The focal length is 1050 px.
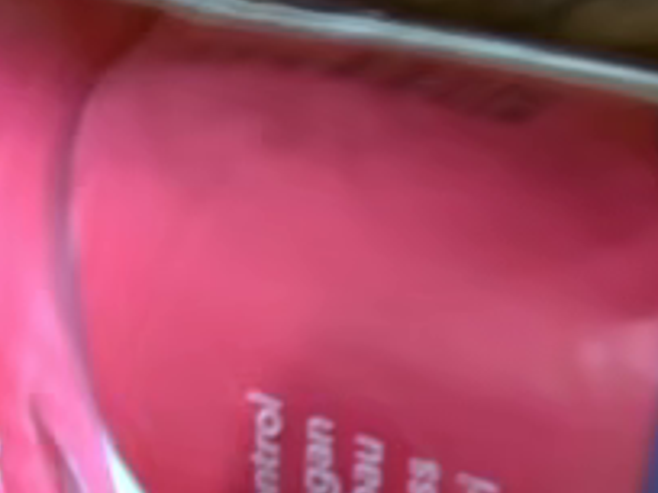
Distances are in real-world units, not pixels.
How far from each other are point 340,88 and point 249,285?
0.015m

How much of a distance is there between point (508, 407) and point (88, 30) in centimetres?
4.6

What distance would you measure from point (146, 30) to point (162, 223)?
0.061 feet

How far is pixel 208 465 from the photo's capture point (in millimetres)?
79

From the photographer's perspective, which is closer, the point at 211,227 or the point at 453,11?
the point at 211,227

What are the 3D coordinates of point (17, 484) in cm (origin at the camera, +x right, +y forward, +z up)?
(-2.7, 9.3, -2.1)

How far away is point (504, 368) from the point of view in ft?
0.207

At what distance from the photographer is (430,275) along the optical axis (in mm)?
66

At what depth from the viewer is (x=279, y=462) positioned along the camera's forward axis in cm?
7.5

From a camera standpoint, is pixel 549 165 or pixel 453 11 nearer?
pixel 549 165

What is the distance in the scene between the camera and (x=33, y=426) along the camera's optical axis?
0.089 meters

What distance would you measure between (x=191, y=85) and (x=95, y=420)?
27 mm

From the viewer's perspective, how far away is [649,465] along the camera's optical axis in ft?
0.197

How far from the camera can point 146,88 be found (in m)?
0.080

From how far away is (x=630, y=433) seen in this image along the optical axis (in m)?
0.060

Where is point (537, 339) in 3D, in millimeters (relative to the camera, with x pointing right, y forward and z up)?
(13, 62, -6)

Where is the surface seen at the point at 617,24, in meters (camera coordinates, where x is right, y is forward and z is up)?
(0.030, 0.108, 0.023)

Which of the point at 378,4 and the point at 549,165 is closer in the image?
the point at 549,165

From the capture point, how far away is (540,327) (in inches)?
2.43
